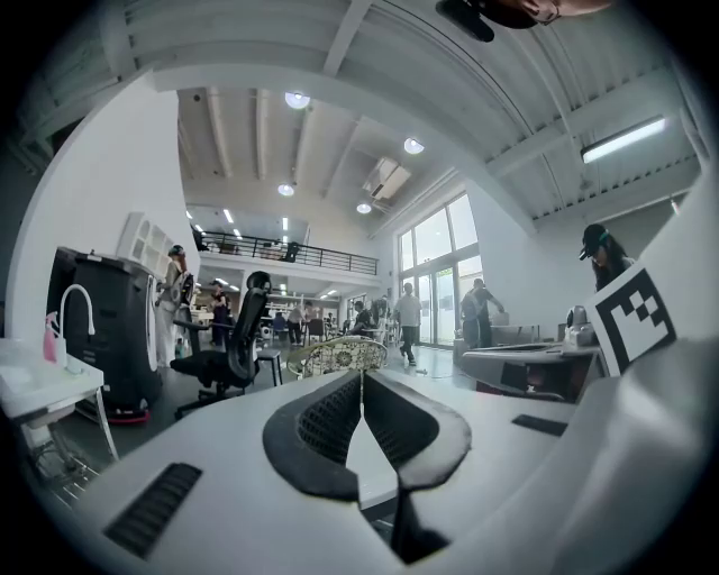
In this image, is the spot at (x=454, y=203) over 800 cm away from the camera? no
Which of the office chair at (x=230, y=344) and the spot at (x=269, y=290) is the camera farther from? That's the spot at (x=269, y=290).
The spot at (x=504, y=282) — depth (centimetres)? Depth: 271.2 cm.
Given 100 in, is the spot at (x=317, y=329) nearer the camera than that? no
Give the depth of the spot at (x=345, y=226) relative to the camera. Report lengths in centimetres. Maybe 662.5 cm.
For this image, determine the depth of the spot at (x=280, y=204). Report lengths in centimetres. Roughly 548.1 cm from the viewpoint.
